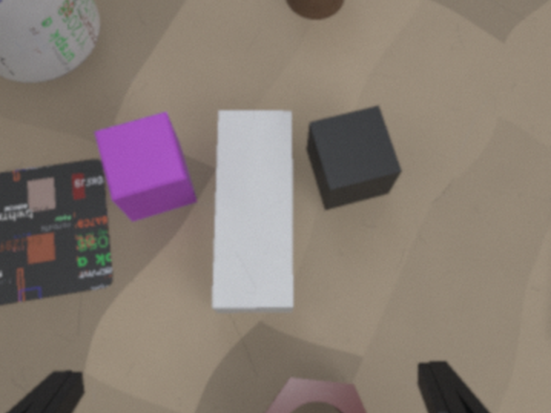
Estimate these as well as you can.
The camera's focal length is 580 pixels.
What depth does the camera see the surface at (257, 192) at? [centimeters]
22 centimetres
What depth does the camera see the cube at pixel (352, 157) at? [centimeters]
22 centimetres
What depth does the camera see the block at pixel (254, 214) at? [centimeters]
22 centimetres
What depth does the camera see the card at pixel (14, 237) at? [centimeters]
24 centimetres
What depth does the camera see the surface at (232, 399) at? [centimeters]
22 centimetres
What depth does the camera see the surface at (204, 122) at? [centimeters]
25 centimetres
Guess how far the surface at (138, 249) is from the lens. [centimeters]
23 centimetres
How far does the block at pixel (254, 214) sit from the cube at pixel (352, 157)? [centimeters]
4 centimetres
